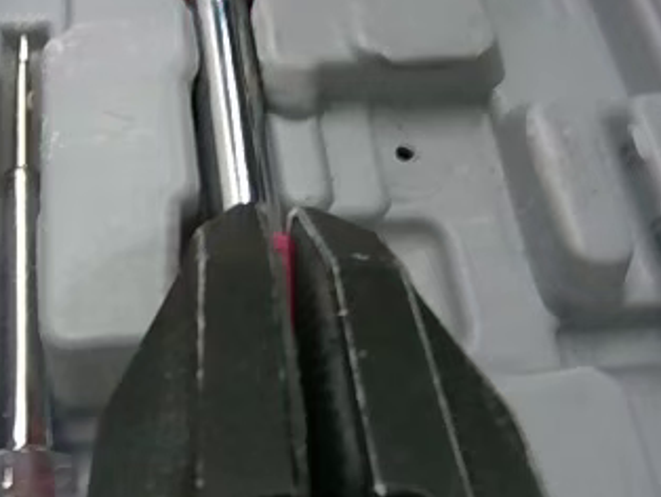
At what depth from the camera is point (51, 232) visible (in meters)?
0.101

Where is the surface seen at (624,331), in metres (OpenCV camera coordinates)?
(0.042, 0.012, 0.122)

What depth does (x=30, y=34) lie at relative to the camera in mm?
121

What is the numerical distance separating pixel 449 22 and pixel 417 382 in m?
0.074

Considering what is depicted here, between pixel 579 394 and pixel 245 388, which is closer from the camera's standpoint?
pixel 245 388

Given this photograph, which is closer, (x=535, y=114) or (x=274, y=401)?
(x=274, y=401)

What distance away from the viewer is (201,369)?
66 millimetres

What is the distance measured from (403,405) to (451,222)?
6.3cm

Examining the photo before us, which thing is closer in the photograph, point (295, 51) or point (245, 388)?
point (245, 388)

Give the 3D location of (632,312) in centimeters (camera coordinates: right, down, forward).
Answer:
(4.1, 0.9, 11.7)

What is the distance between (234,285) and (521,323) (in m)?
0.052

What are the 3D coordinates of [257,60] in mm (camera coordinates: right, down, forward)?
(-11, -28, 122)

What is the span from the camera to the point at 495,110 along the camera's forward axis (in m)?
0.132

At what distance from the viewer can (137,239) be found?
10.2 cm

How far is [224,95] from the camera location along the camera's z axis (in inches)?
4.63

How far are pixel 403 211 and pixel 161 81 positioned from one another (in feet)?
0.130

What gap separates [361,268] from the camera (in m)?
0.080

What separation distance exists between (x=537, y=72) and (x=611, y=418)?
0.060 meters

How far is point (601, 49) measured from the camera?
142mm

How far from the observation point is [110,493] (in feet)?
0.195

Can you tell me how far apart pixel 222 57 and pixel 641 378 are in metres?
0.076
